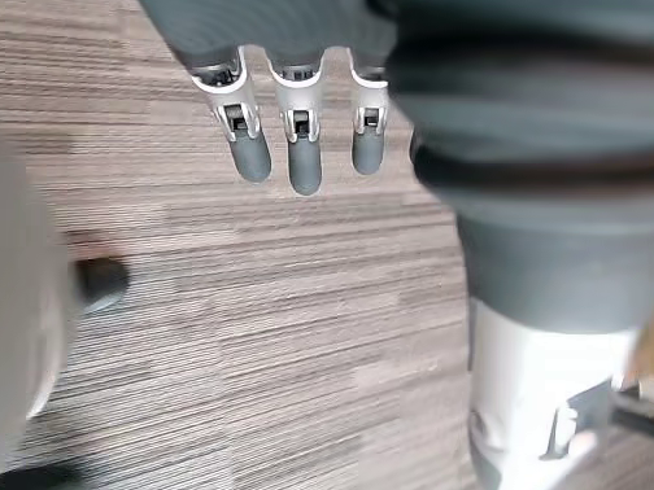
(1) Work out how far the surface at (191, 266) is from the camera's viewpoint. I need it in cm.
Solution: 54.4 cm
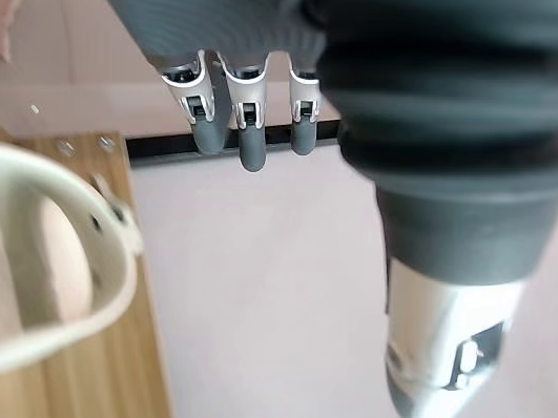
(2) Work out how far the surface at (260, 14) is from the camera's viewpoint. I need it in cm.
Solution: 6.3 cm
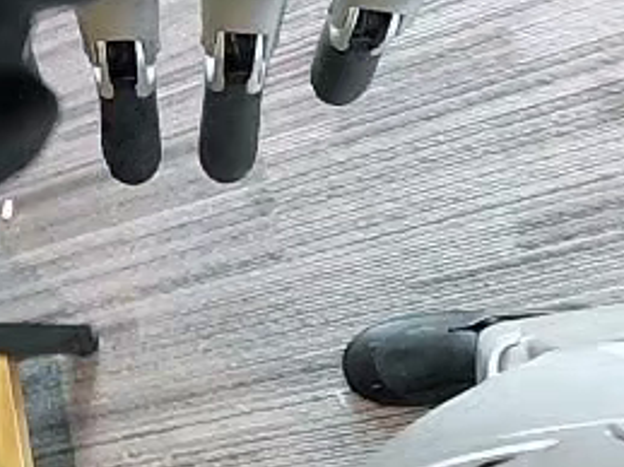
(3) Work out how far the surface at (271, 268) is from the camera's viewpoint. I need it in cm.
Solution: 58.0 cm
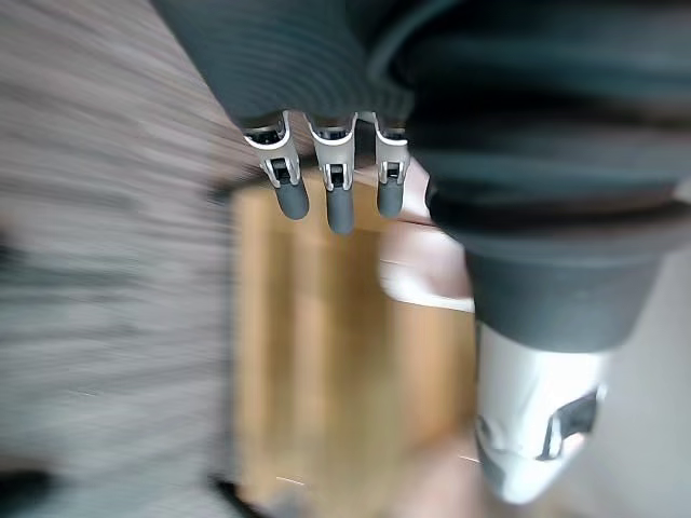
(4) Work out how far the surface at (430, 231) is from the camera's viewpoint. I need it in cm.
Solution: 30.6 cm
